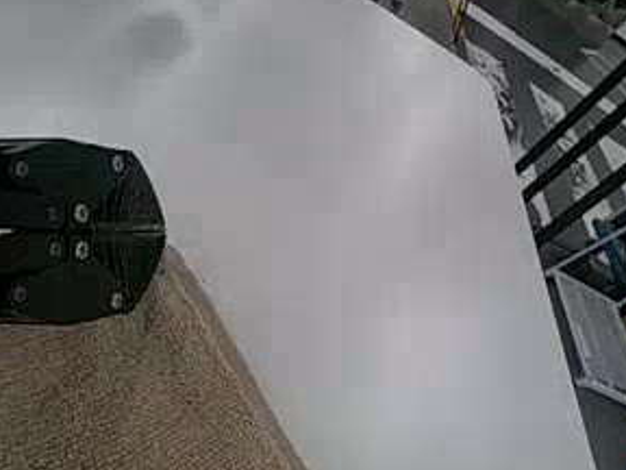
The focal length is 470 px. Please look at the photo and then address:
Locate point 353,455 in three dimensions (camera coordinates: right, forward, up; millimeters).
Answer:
(20, 230, -107)

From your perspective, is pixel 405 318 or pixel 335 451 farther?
pixel 405 318

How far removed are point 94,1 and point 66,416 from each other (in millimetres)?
311

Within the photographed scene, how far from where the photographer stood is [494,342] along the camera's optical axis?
0.335 metres

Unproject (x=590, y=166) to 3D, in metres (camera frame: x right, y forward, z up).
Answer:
(2.047, 3.417, 0.507)

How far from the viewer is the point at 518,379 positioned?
0.322 m

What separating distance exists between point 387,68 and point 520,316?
0.326 m

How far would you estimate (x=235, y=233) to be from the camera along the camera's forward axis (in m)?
0.280

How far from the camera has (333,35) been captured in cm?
53.1

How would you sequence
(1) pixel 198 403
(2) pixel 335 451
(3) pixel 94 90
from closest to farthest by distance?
(1) pixel 198 403 → (2) pixel 335 451 → (3) pixel 94 90

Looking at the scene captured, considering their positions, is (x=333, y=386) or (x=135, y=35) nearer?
(x=333, y=386)

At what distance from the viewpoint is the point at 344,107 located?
1.449 ft

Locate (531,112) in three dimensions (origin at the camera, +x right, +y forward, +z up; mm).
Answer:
(1750, 3716, 985)

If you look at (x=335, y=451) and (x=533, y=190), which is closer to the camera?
(x=335, y=451)

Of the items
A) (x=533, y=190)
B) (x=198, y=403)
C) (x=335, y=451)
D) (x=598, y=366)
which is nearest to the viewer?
(x=198, y=403)

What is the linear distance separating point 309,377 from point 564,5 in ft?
25.654

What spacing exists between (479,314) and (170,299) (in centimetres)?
23.5

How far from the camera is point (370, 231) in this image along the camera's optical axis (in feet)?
1.130

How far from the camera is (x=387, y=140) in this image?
443mm

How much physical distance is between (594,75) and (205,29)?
6897 millimetres

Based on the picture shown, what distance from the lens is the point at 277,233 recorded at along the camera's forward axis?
0.296 meters

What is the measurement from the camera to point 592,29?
668.4cm

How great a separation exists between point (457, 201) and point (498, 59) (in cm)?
435.7
